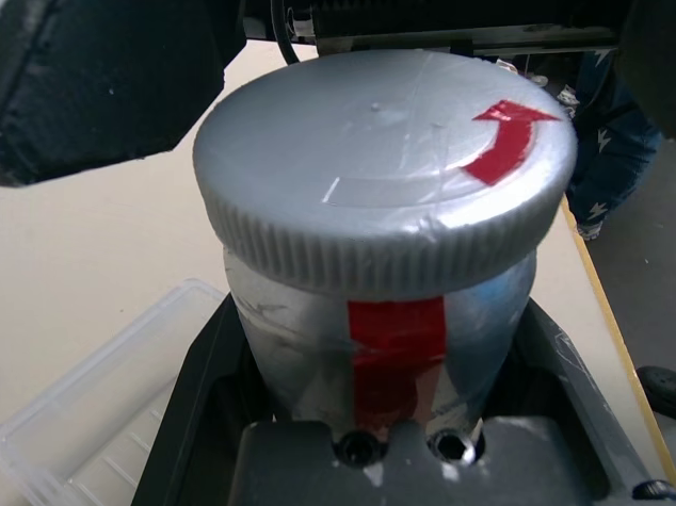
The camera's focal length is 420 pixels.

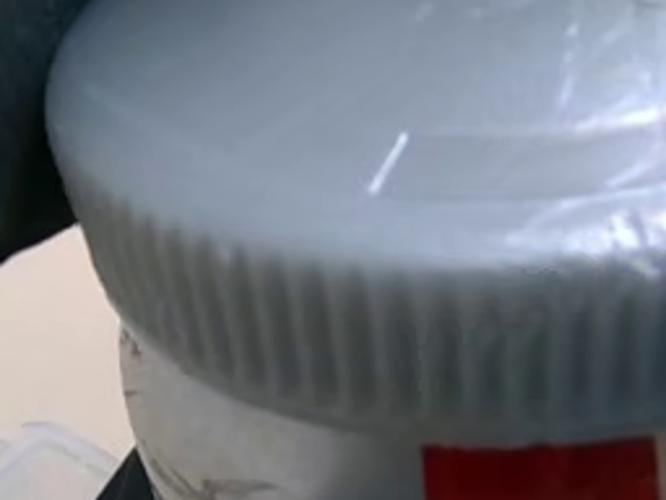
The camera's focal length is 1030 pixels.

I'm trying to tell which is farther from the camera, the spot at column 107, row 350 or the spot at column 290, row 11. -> The spot at column 107, row 350.
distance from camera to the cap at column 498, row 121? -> 55 mm.
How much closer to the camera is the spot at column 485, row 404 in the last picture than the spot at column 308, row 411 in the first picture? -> 29 mm.
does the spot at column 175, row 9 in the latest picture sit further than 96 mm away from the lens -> No.
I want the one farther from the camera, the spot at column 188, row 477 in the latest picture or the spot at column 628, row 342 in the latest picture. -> The spot at column 188, row 477 in the latest picture.
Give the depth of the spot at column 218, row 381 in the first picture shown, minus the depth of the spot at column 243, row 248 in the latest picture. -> 27 mm.
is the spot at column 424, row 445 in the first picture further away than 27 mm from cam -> Yes.
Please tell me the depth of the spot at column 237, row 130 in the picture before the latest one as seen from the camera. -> 68 mm.
